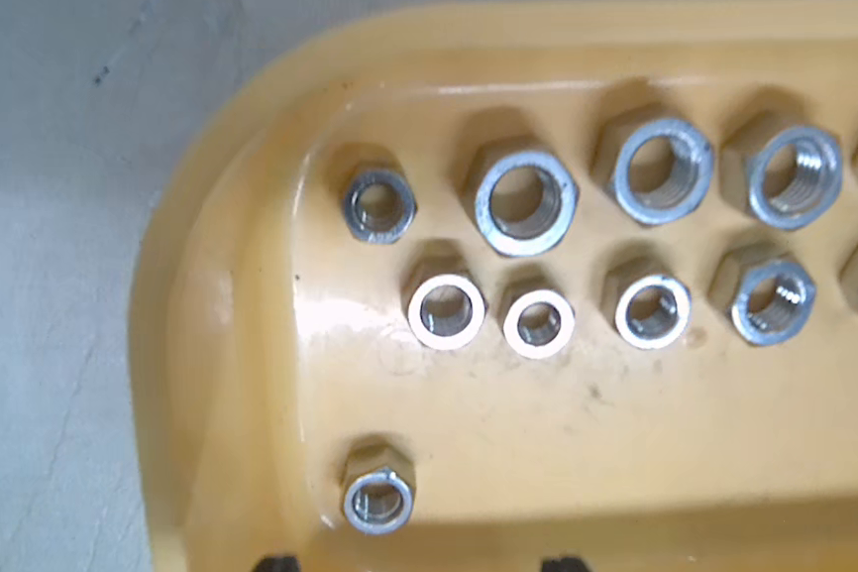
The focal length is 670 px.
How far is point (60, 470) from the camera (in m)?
0.173
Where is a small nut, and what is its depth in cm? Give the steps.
Location: (657, 199)
Endpoints: (610, 119), (697, 206)
Size in pixels = √((697 − 610)² + (206 − 119)²) = 123 px
Real size ≈ 2.8 cm
Distance from the camera = focal length × real size ÷ size in pixels = 670 × 2.8 ÷ 123 = 15.3 cm
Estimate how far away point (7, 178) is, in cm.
15.2
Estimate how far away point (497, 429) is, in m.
0.179
